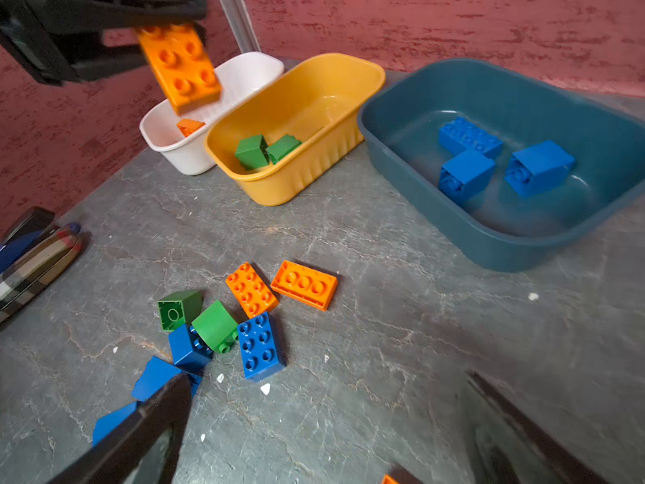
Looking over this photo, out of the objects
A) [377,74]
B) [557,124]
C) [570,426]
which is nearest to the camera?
[570,426]

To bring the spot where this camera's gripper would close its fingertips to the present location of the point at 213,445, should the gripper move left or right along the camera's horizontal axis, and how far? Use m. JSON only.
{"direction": "left", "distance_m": 0.089}

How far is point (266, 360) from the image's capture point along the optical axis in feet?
0.771

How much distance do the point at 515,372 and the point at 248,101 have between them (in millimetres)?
430

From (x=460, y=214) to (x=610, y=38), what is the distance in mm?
318

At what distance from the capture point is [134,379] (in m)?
0.281

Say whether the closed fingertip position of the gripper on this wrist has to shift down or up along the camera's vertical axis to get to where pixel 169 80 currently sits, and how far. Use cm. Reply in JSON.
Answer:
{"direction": "up", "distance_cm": 13.6}

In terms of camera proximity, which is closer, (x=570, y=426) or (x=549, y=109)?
(x=570, y=426)

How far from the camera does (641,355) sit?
196 millimetres

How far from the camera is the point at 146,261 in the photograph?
0.368 metres

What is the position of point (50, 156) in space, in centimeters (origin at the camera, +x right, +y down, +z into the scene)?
(-49.1, -14.5, 48.1)

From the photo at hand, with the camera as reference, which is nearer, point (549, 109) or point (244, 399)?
point (244, 399)

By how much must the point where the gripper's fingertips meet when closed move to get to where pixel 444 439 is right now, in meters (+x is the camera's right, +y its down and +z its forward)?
(0.089, 0.083, 0.102)

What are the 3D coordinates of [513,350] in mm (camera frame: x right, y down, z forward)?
(149, 79, 216)

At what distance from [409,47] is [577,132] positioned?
30.6cm

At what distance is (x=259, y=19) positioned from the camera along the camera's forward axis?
2.017 feet

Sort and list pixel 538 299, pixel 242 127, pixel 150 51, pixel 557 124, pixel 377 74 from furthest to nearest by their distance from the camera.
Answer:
pixel 242 127, pixel 377 74, pixel 557 124, pixel 538 299, pixel 150 51

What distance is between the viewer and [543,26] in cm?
33.8

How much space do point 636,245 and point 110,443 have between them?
360 millimetres

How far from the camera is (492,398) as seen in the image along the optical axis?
77 mm

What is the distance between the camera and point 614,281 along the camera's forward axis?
0.731ft

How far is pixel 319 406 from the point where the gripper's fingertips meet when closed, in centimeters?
15.4

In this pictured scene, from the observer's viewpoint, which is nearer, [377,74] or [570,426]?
[570,426]

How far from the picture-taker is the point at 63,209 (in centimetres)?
52.4

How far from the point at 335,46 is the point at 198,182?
0.376m

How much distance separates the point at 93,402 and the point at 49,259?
220mm

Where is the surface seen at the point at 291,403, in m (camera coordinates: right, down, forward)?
(-0.026, 0.128, 0.234)
